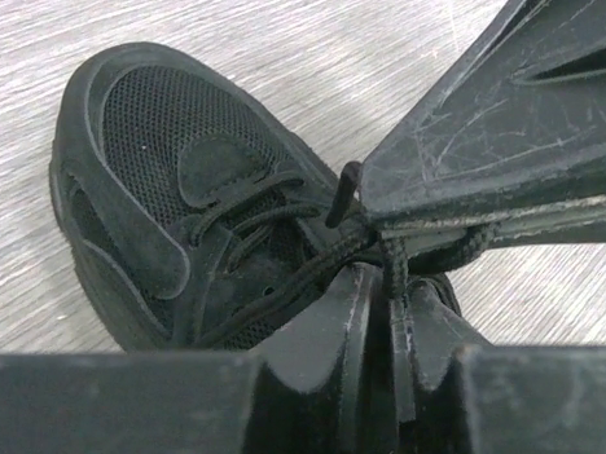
Query: Depth order question: does pixel [323, 29] come after pixel [517, 239] going away from the camera?
[A] No [B] Yes
Result: [B] Yes
Query: How distant is pixel [517, 239] from pixel [417, 82]?
[A] 47.3 cm [B] 23.8 cm [C] 93.9 cm
Result: [B] 23.8 cm
Query: What's the z-distance of pixel [141, 13] from the camera?
[A] 8.6 cm [B] 15.9 cm [C] 4.6 cm [D] 29.4 cm
Result: [D] 29.4 cm
Query: I want to know how far pixel [575, 322] is from the camera.
[A] 60.8 cm [B] 27.6 cm [C] 12.6 cm
Result: [B] 27.6 cm
